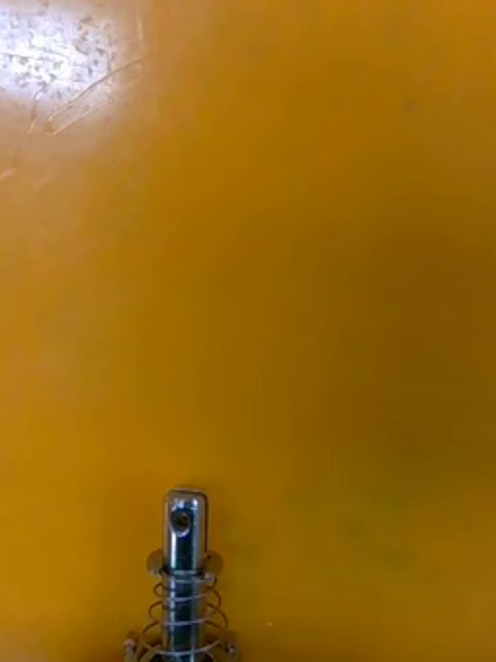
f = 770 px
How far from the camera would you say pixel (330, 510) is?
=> 10.4 cm
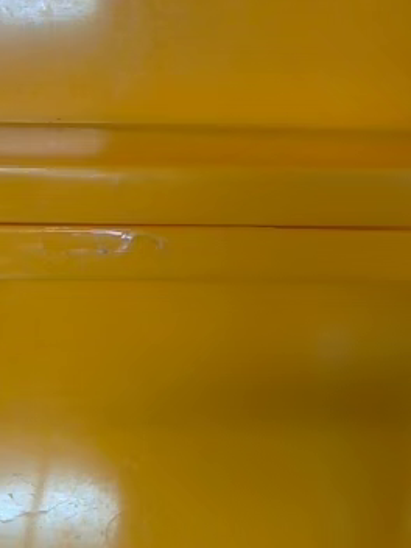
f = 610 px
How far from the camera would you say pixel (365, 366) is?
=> 24.6 cm
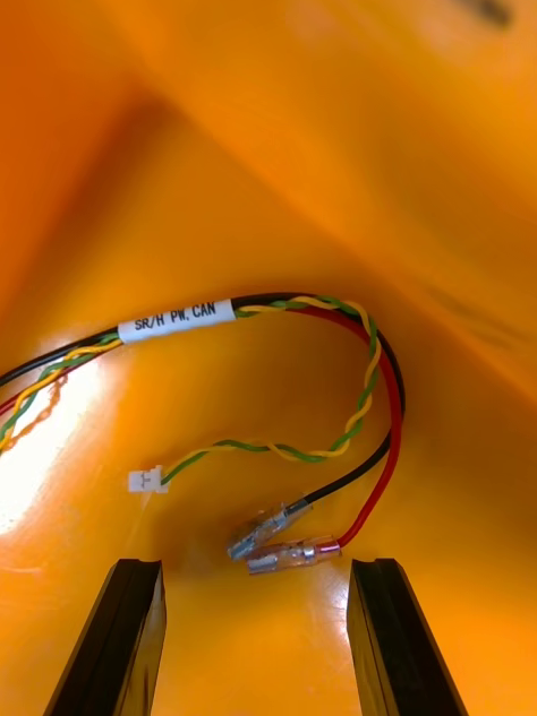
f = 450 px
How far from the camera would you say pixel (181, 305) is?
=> 9.4 cm
